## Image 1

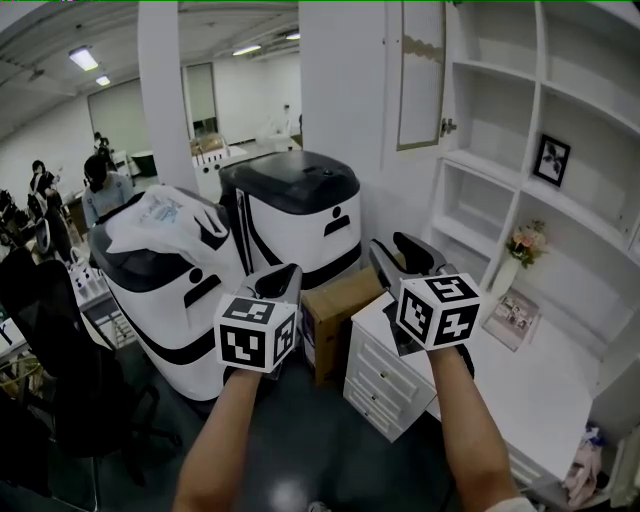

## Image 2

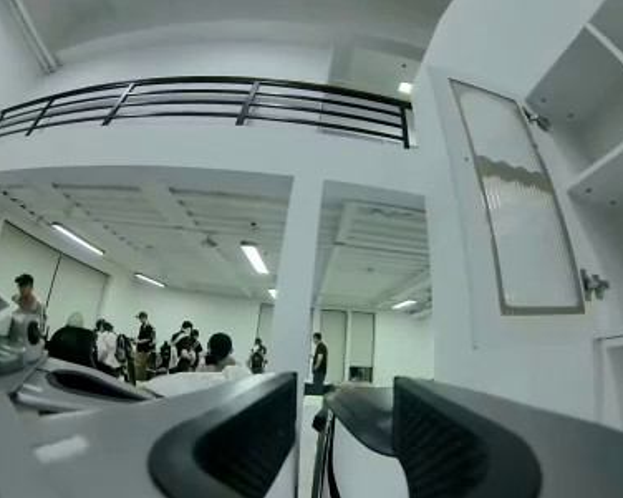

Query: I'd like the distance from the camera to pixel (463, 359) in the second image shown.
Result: 101 cm
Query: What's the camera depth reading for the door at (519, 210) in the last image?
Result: 35 cm
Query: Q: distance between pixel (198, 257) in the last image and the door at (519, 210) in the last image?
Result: 418 cm
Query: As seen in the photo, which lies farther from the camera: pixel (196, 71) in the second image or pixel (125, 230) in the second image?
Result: pixel (125, 230) in the second image
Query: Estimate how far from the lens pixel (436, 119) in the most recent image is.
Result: 154 cm
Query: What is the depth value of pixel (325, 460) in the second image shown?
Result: 73 cm
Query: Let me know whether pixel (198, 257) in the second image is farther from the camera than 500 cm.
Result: no
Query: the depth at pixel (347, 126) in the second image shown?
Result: 214 cm
